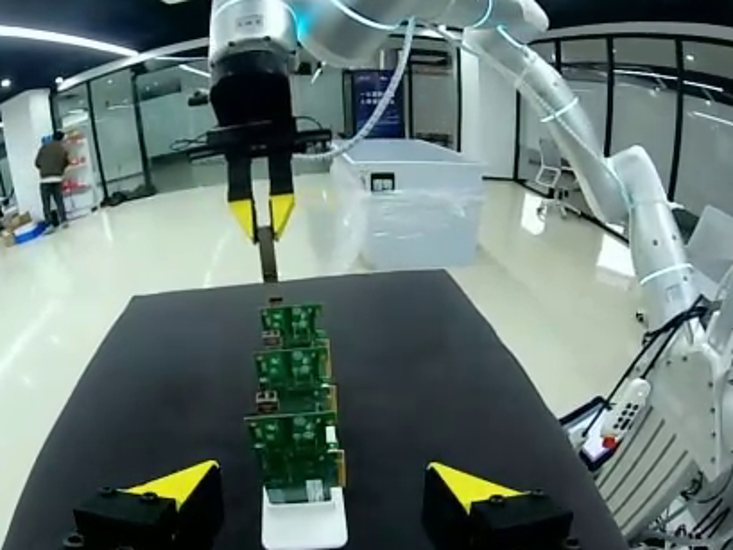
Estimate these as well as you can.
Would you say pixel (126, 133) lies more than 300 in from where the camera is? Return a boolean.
False
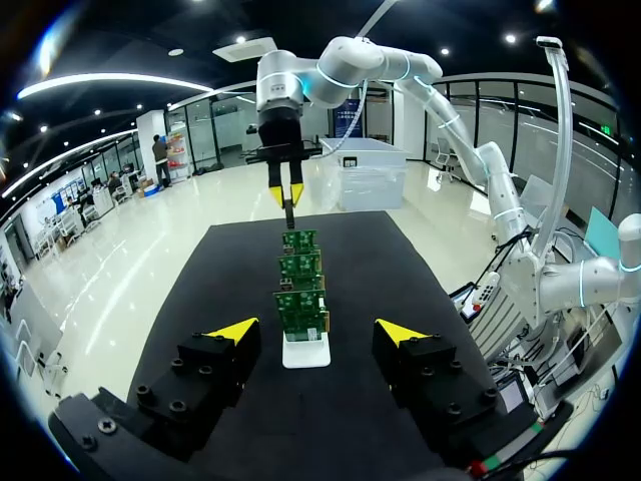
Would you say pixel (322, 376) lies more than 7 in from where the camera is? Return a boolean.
True
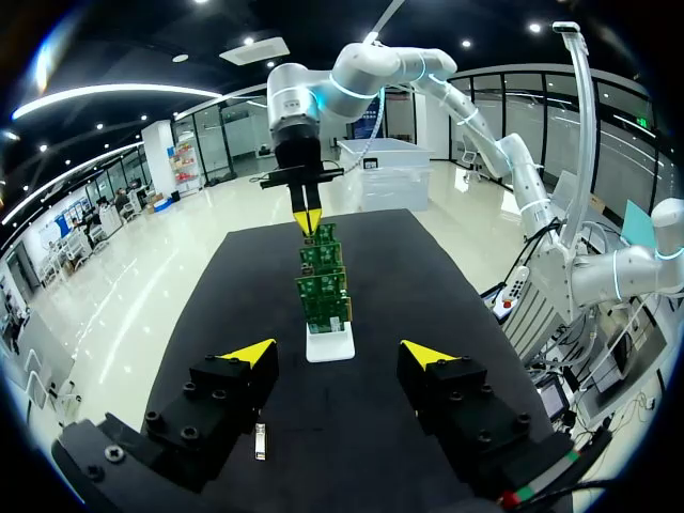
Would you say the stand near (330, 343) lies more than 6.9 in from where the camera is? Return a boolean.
True
